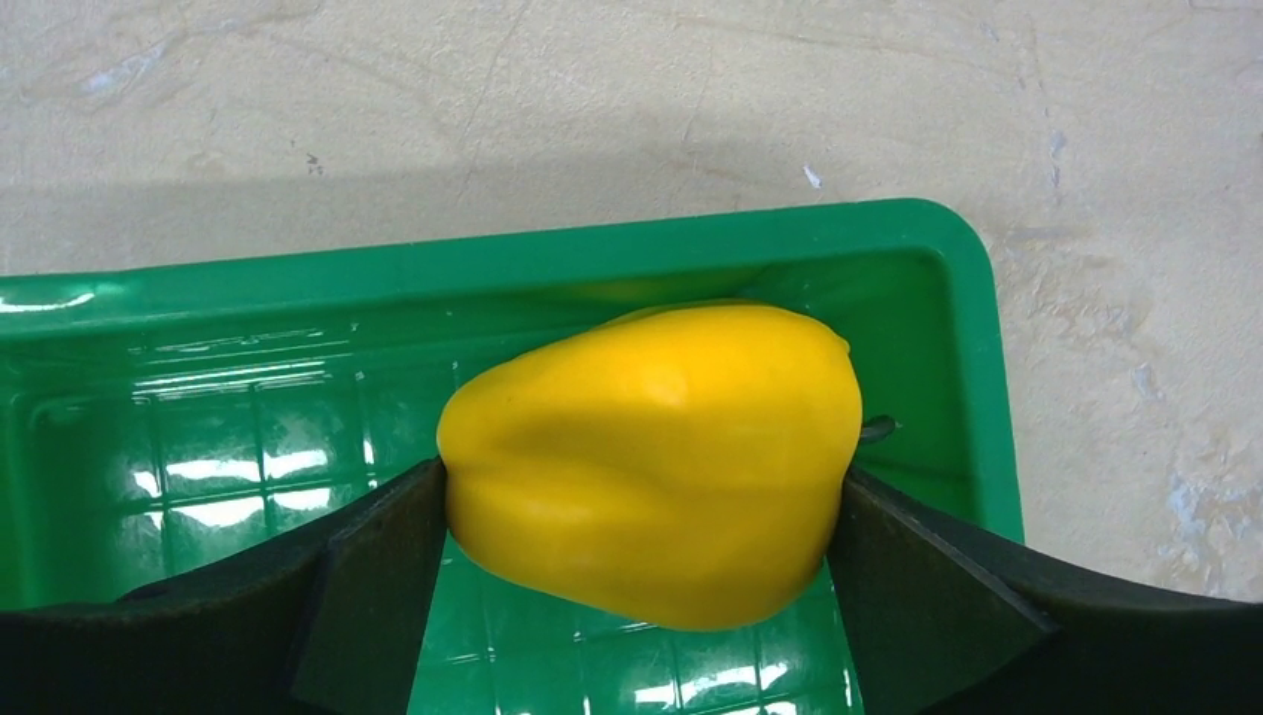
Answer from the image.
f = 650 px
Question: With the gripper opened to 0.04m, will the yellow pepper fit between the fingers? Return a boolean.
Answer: false

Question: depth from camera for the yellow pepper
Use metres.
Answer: 0.121m

